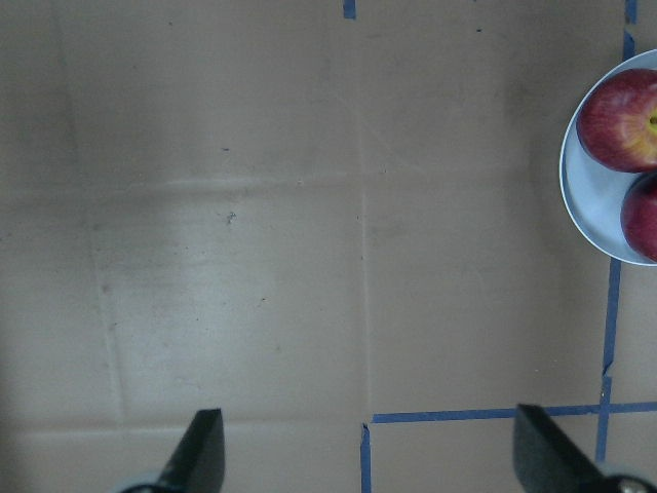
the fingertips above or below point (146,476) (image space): above
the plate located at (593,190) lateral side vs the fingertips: right
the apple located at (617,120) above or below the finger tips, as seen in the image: above
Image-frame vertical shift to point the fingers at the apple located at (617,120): up
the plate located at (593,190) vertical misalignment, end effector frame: up 83 mm
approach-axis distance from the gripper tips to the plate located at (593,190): 266 mm
